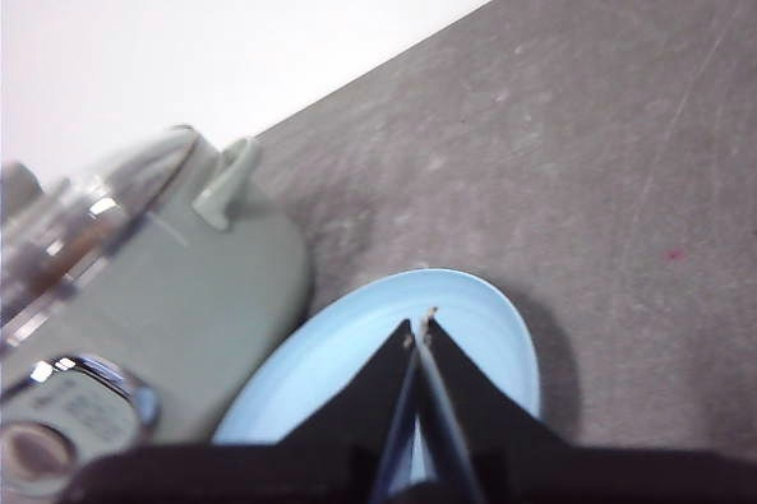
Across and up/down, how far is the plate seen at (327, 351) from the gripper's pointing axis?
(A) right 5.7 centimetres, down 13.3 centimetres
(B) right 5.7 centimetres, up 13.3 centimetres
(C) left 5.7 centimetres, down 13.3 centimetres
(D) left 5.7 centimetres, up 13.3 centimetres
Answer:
C
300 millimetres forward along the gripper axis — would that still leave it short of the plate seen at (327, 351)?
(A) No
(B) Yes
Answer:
A
